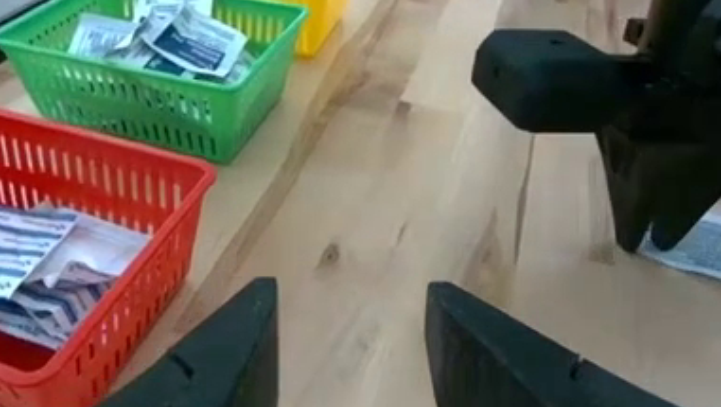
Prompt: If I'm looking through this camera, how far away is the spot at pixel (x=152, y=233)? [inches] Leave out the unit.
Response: 10.5

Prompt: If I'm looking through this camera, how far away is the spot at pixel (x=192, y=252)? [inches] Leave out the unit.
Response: 10.3

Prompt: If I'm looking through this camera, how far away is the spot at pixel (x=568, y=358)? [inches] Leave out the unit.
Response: 3.1

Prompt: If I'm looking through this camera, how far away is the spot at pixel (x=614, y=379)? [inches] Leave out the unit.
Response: 2.9

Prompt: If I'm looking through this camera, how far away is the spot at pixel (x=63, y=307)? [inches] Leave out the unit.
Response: 8.6

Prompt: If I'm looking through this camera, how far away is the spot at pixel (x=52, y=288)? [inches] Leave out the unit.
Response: 8.8

